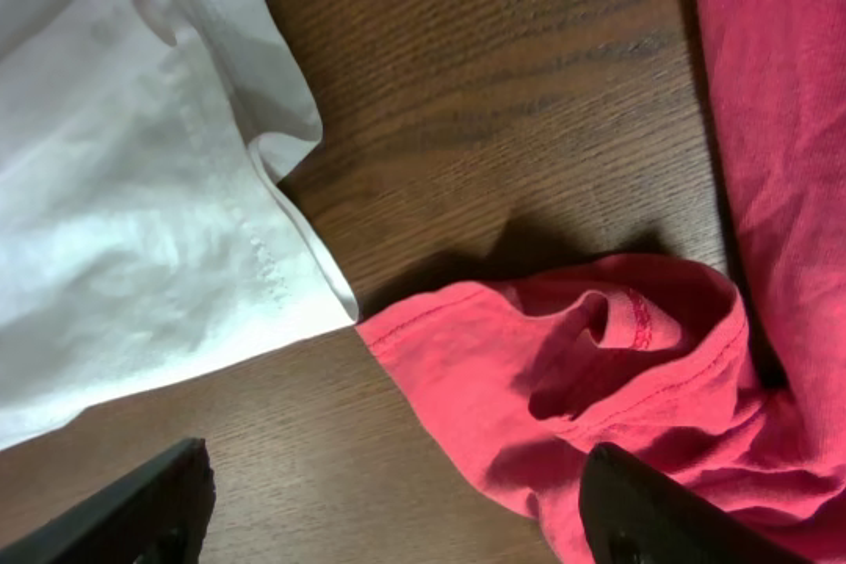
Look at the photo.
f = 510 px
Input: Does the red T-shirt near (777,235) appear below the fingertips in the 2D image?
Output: No
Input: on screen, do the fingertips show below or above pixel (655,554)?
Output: Above
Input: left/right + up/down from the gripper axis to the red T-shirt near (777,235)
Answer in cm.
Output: Right: 11.1 centimeters, up: 2.2 centimeters
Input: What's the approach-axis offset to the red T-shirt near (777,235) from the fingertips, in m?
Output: Approximately 0.068 meters
